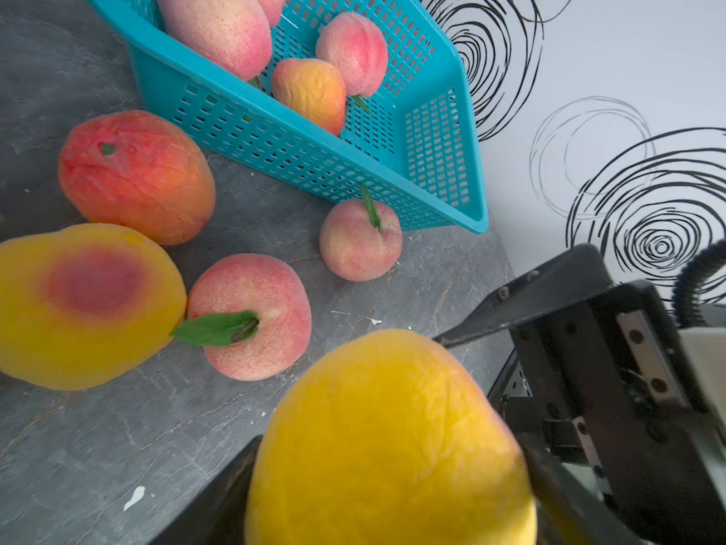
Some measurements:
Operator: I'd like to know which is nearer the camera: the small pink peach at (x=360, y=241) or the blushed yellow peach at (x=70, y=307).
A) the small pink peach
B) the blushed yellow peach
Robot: B)
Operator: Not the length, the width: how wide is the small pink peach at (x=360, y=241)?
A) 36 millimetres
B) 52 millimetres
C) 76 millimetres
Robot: C)
